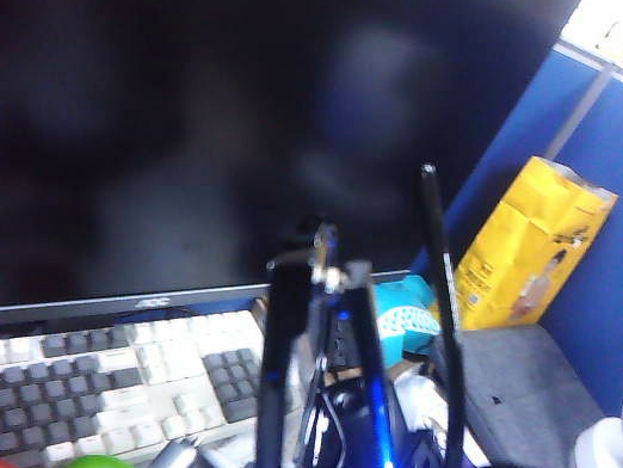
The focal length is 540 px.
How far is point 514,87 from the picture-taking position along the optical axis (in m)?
0.479

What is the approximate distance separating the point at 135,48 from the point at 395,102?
0.649ft

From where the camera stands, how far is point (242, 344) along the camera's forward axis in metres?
0.600

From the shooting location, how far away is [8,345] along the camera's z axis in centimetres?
48.0

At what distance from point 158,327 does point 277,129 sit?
292 mm

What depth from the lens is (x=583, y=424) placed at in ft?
2.285

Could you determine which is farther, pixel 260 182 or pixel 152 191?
pixel 260 182

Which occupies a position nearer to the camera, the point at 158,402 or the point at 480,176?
the point at 158,402

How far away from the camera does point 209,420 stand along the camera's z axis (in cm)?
51.8

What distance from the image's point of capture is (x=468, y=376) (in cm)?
63.3

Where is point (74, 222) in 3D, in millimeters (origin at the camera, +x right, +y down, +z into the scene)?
(-144, -7, 336)

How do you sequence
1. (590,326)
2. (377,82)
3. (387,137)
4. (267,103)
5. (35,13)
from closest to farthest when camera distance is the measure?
(35,13) → (267,103) → (377,82) → (387,137) → (590,326)

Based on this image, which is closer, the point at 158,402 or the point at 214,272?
the point at 214,272

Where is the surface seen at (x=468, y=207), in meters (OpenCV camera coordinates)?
(0.241, -0.041, 0.829)

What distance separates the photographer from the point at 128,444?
465 millimetres

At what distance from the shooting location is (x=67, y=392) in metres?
0.473

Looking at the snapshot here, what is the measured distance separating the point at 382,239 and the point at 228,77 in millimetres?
261

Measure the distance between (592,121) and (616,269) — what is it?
22.3 cm

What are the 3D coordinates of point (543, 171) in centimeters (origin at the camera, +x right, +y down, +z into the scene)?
(30.4, -8.2, 70.8)

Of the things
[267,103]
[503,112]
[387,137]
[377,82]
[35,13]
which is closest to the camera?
[35,13]

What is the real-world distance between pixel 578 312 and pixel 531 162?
0.798 feet

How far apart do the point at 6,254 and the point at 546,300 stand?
2.365 ft

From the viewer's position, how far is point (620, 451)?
60.6 cm
